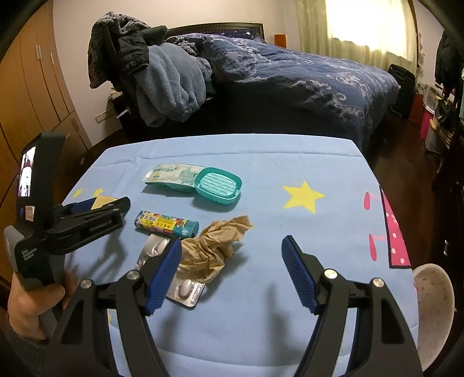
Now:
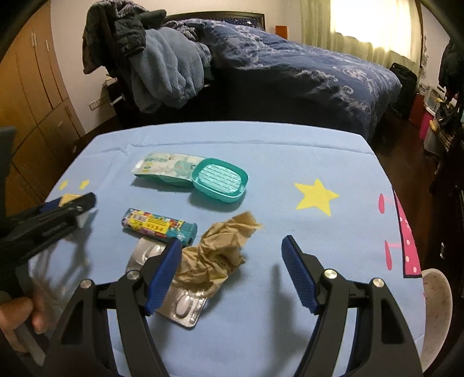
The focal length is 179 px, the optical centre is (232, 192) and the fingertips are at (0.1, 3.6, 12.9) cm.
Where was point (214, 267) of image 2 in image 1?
[215, 257]
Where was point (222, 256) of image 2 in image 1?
[219, 248]
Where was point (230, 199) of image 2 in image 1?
[227, 201]
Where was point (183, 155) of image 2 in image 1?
[186, 165]
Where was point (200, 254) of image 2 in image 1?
[203, 246]
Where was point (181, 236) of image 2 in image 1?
[185, 231]
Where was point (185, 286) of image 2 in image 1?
[187, 272]
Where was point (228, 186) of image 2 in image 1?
[225, 190]
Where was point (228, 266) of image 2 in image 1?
[223, 257]
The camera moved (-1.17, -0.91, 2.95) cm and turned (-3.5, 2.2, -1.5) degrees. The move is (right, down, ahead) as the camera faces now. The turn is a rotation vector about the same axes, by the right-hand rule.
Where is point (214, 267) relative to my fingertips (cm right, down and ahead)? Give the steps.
In image 1: (215, 257)
Lens distortion: too large to triangulate
Depth ≈ 11.1 cm
Right of the camera ≈ -1.2 cm
Down from the camera ≈ 5.0 cm
Offset = (right, down, depth) - fingertips = (-1.2, 5.0, 11.1) - (0.1, 3.6, 12.9) = (-1.3, 1.4, -1.8) cm
If I closed now, would that point be between the fingertips? yes
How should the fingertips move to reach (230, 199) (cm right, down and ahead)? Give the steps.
In image 1: (227, 201)
Lens distortion: small
Without the rotation = (227, 201) rotated by (3.5, -2.2, 1.5) degrees = (220, 190)
Disparity in x = 220 - 230 = -10 px
Pixels from centre = 220 - 232 = -12 px
Depth = (focal length × move right - pixels from centre × move ahead) / disparity = (179 × (-1.17) - (-12) × 2.95) / (-10) = (-209.43 - (-35.4)) / (-10) = -174.03 / (-10) = 17.4 cm
Right of the camera = (x - centre x) × depth / focal length = (230 - 232) × 17.4 / 179 = -0.2 cm
Down from the camera = (y - centre y) × depth / focal length = (199 - 192) × 17.4 / 179 = 0.7 cm
Offset = (right, down, depth) - fingertips = (-0.2, 0.7, 17.4) - (0.1, 3.6, 12.9) = (-0.3, -2.9, 4.5) cm
If I closed now, would that point be between the fingertips? no
